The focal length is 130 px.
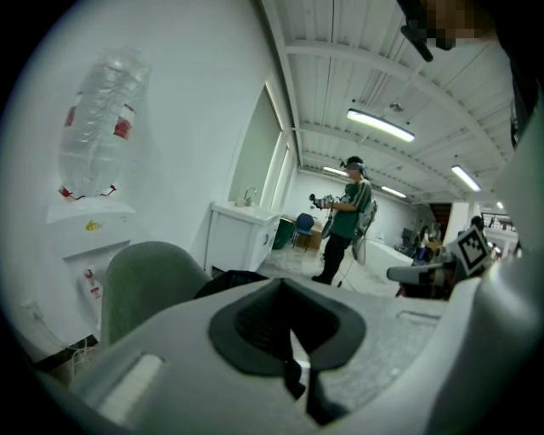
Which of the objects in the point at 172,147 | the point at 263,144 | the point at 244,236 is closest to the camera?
the point at 172,147

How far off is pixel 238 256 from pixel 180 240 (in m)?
0.502

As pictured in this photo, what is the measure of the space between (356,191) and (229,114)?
1.593 m

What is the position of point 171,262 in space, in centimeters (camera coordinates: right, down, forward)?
(-35.1, 15.0, 33.8)

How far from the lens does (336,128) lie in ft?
8.540

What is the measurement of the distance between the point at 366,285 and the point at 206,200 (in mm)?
2810

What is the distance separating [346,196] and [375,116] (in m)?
1.469

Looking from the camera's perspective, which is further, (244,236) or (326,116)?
(326,116)

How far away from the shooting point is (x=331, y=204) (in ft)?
4.602

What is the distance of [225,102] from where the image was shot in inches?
31.83

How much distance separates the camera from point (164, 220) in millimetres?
666

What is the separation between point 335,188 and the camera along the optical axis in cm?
427.8

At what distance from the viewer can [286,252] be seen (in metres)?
2.565

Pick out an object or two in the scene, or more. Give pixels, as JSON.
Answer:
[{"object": "bottle", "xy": [99, 127]}, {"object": "bag", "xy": [229, 279]}]

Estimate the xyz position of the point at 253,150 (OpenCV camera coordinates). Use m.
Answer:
(-0.372, -1.014, 1.827)

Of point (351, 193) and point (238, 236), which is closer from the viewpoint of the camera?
point (238, 236)

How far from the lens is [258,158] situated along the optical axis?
2.097 metres

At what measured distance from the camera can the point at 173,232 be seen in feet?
2.488
